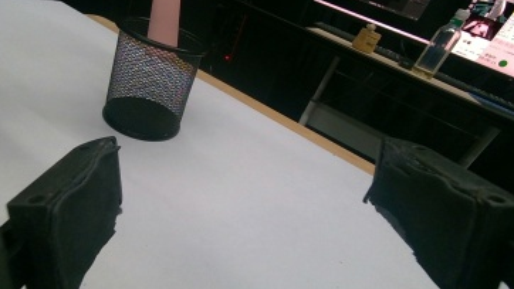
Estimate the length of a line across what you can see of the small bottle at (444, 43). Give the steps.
Actual span ≈ 7.9 cm
Edge pixels: (433, 36), (452, 48)
Span in the image = √((452 − 433)² + (48 − 36)²) = 22 px
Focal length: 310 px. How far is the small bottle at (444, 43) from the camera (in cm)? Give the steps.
Distance = focal length × actual span / span in the image = 310 × 7.9 / 22 = 111.3 cm
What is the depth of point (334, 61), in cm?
158.6
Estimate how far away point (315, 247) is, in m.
0.258
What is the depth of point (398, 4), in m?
1.411
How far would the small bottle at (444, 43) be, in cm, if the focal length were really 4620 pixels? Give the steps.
Distance = focal length × actual span / span in the image = 4620 × 7.9 / 22 = 1659.0 cm
